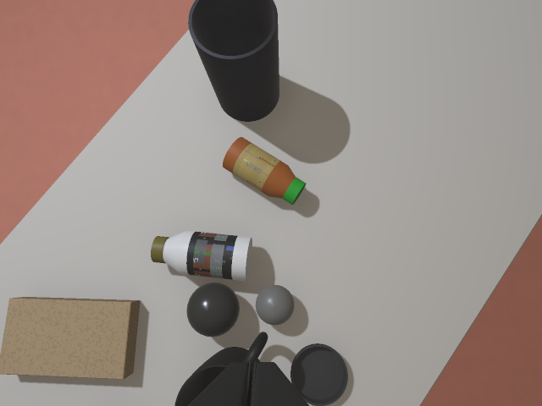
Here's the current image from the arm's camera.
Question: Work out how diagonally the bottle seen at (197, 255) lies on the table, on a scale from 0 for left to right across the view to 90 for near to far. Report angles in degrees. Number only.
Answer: 6

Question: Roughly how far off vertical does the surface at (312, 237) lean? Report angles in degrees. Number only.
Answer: 90

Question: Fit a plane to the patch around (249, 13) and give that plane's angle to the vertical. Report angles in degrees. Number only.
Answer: 0

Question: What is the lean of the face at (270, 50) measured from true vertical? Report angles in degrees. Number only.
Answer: 1

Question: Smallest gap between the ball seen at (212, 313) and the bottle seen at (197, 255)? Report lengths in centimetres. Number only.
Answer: 0.5

